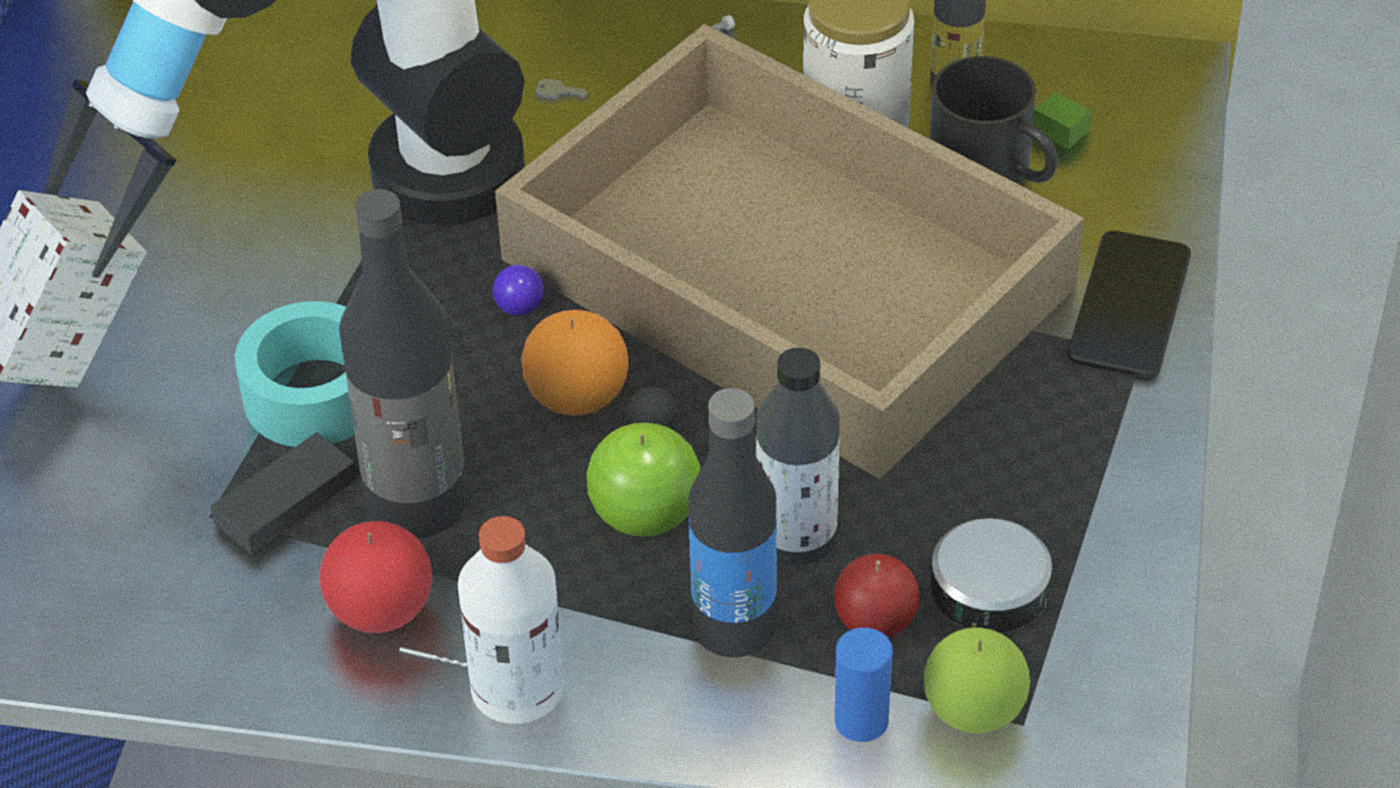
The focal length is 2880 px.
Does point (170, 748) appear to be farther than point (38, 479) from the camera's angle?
Yes

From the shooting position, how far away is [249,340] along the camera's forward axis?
86.54 inches

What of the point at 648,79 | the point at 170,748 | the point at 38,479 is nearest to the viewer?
the point at 38,479

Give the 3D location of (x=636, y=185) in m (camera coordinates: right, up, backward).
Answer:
(-0.052, 0.172, -2.376)

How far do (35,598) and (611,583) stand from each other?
0.42 metres

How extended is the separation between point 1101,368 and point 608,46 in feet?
1.82

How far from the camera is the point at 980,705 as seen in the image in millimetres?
1950

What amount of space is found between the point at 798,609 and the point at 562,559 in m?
0.18

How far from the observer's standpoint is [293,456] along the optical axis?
215.3 cm

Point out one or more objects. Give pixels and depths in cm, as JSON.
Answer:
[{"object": "mug", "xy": [990, 117], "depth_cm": 240.6}, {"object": "bottle", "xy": [733, 535], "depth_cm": 194.5}]

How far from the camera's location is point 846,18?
2.31m

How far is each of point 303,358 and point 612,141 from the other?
1.030 feet

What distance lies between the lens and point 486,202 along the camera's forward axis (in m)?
2.34

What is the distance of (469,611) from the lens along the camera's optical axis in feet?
6.34

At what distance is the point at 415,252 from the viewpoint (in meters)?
2.33

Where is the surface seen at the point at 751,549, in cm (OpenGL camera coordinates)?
(3.5, -10.6, -196.0)

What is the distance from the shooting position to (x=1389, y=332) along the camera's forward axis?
8.650 ft

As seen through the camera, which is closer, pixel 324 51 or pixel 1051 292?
pixel 1051 292
